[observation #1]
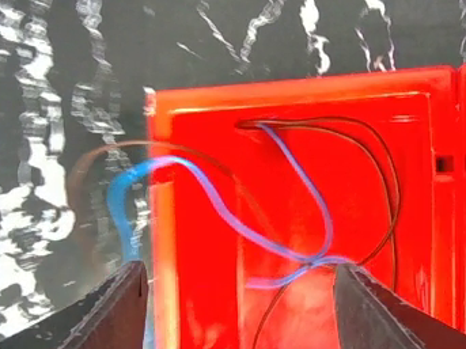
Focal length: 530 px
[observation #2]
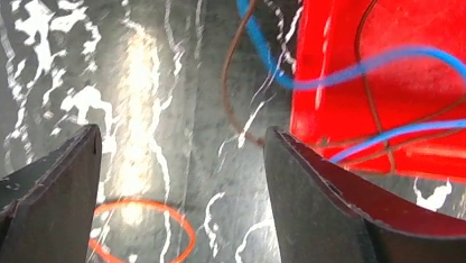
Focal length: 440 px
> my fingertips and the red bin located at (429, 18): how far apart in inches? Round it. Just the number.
5
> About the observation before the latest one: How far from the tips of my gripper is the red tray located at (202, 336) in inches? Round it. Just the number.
4
